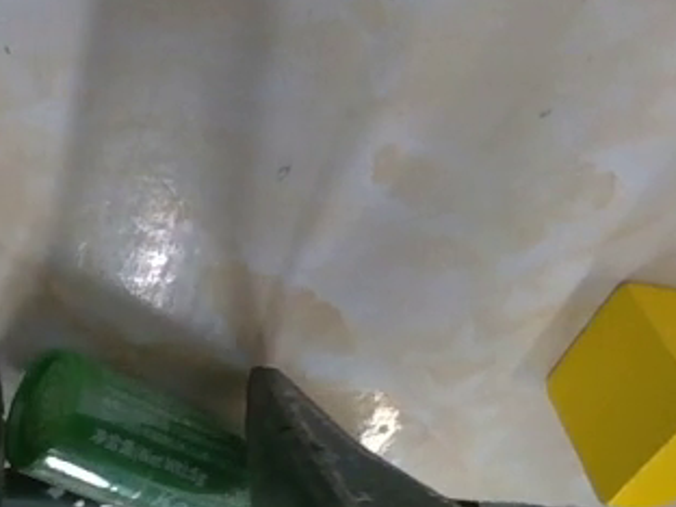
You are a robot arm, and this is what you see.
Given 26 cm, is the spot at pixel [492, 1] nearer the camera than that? yes
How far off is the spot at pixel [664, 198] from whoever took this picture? The camera's distance to the spot at pixel [664, 198] comes out to 14.5 cm.
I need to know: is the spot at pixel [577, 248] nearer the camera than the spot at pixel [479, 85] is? no
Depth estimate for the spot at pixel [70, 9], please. The z-distance from the camera to the spot at pixel [70, 9] is 10.3 cm.
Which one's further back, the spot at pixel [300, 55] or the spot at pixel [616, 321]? Comparing the spot at pixel [300, 55] with the spot at pixel [616, 321], the object at greater depth is the spot at pixel [616, 321].
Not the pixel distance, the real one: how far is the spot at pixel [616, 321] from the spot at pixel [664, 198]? Going straight from the spot at pixel [616, 321] to the spot at pixel [664, 198] covers 2.1 cm.
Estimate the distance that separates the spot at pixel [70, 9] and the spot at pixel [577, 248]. Taking depth into account, the spot at pixel [70, 9] and the spot at pixel [577, 248] are 8.4 cm apart.
